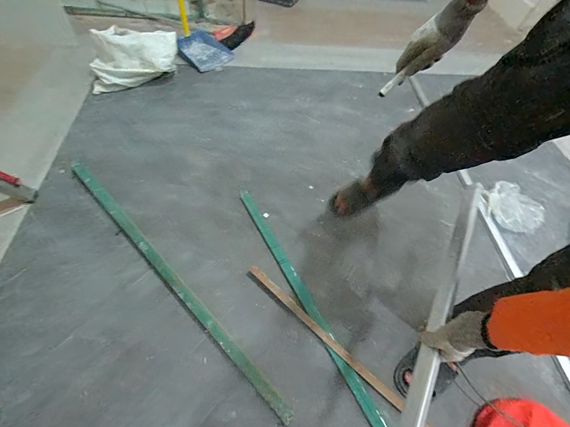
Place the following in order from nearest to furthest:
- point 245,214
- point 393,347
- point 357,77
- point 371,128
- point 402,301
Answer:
point 393,347 < point 402,301 < point 245,214 < point 371,128 < point 357,77

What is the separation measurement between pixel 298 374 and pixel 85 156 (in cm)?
125.0

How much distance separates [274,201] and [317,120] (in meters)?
0.635

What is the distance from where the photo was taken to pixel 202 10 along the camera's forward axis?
80.23 inches

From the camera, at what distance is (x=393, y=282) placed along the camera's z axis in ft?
3.435

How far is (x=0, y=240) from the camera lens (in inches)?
39.90

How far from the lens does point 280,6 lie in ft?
7.411

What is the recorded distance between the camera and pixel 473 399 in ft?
2.724

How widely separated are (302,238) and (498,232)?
0.821 metres

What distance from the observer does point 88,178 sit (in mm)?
1140

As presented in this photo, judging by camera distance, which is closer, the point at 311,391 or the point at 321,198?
the point at 311,391

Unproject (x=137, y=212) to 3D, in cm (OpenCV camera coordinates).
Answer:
(-57.7, -0.4, 108.9)

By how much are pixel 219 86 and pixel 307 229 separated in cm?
107.1

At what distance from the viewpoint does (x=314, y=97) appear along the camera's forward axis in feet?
5.449

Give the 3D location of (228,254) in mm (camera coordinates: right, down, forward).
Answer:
(-208, 151, 1028)

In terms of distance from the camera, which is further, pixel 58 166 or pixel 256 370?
pixel 58 166

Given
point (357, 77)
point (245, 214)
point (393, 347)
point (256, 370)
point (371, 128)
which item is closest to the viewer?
point (256, 370)

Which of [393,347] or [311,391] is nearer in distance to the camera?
[311,391]

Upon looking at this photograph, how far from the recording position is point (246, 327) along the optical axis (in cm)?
87.0

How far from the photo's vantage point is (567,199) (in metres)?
1.369

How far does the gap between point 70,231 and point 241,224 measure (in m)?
0.630

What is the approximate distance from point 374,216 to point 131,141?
3.877ft

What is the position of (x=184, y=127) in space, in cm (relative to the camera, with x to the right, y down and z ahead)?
(-51.3, -43.9, 141.7)
